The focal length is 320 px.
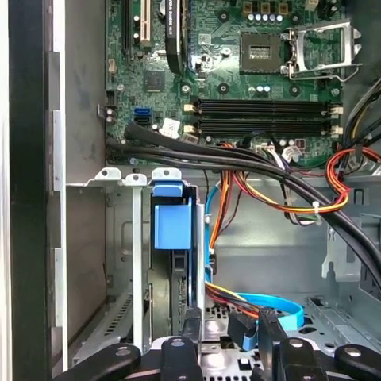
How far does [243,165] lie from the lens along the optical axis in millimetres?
259

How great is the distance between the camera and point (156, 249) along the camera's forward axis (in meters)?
0.190

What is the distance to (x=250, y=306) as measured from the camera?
223mm

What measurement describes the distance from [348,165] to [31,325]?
0.290 meters

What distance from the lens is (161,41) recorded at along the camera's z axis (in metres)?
0.323

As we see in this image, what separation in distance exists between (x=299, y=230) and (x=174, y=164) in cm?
17.1

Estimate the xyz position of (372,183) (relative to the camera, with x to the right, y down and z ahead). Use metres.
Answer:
(0.157, -0.006, 0.258)

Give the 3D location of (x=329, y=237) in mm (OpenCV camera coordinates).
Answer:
(128, 43, 280)

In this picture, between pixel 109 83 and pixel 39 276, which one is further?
pixel 109 83

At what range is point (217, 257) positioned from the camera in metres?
0.341

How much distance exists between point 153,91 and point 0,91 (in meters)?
0.167

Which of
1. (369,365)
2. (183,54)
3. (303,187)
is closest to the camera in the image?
(369,365)

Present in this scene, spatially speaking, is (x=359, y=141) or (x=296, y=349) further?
(x=359, y=141)

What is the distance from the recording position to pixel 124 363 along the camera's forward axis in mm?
102

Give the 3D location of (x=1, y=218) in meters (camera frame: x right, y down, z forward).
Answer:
(-0.203, 0.030, 0.350)

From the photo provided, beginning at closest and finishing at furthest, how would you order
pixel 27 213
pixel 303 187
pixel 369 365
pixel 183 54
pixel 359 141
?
pixel 369 365 < pixel 27 213 < pixel 303 187 < pixel 183 54 < pixel 359 141

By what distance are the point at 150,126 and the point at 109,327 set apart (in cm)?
19.0

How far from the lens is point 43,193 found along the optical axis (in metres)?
0.172

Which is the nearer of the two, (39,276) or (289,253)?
(39,276)

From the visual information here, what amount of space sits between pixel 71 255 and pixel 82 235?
31 millimetres

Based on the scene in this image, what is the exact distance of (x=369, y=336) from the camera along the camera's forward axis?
254 mm

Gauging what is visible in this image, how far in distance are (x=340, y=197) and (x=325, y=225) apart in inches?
4.08

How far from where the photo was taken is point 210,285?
9.48 inches
